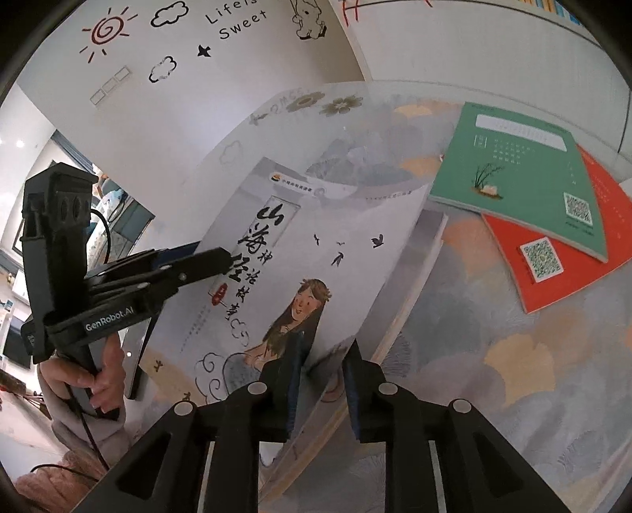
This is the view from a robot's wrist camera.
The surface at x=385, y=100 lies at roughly 31.6cm from the camera.
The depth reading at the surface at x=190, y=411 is 6.4cm.
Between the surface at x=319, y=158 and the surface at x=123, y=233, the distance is 140.2cm.
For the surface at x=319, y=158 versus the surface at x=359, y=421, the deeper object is the surface at x=319, y=158.
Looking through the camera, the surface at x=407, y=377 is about 13.8cm away.
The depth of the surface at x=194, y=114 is 99.6cm.
